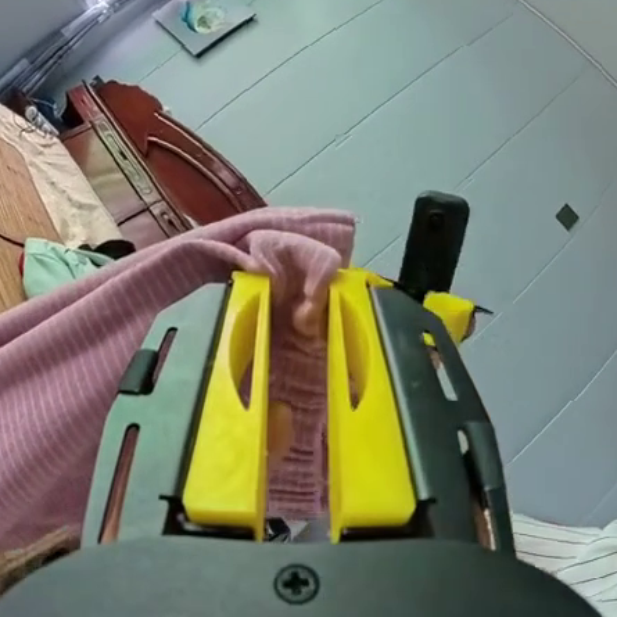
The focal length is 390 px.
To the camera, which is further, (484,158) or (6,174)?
(484,158)

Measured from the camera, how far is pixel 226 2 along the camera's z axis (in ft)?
7.118

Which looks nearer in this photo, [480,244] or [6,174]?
[6,174]

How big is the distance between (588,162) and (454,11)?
135.9 cm

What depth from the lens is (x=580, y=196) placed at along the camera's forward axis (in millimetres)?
1913

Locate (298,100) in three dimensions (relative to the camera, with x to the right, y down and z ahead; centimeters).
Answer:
(-5.0, -119.1, 204.6)

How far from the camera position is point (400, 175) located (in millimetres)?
1960

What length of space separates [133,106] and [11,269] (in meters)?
1.713

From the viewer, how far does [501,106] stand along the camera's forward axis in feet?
6.531

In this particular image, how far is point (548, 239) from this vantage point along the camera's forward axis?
1.896 metres

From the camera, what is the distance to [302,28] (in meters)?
2.122

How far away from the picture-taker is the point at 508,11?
207.9 centimetres

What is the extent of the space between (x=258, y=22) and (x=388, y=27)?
2.840 ft

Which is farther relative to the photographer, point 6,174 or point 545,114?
point 545,114

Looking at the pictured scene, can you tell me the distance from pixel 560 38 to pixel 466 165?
149.4 centimetres

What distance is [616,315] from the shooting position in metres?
1.835

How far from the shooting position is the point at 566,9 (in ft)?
6.135

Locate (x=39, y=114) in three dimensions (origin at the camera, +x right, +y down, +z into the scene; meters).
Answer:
(-1.522, -1.074, 1.709)

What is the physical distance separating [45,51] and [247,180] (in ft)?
5.726

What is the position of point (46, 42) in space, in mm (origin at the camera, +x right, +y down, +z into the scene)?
(-1758, -1755, 1859)

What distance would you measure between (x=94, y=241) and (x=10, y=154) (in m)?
0.519
